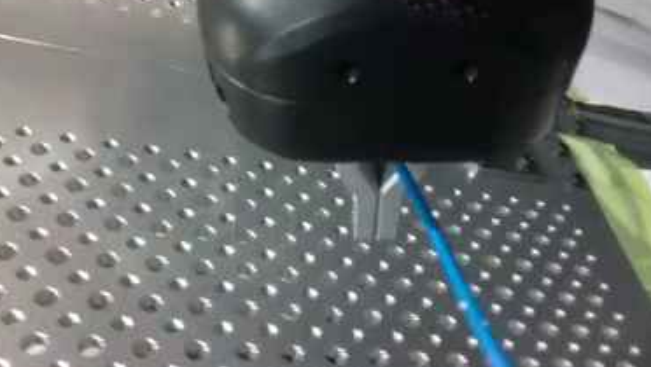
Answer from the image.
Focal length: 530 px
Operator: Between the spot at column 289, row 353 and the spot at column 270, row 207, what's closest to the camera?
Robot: spot at column 289, row 353
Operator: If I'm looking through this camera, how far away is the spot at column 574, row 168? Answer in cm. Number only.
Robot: 38.1
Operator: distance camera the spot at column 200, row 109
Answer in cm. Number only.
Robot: 31.4
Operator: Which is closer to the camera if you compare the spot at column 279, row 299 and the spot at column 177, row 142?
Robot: spot at column 279, row 299
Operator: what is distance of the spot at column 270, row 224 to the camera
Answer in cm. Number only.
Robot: 27.5
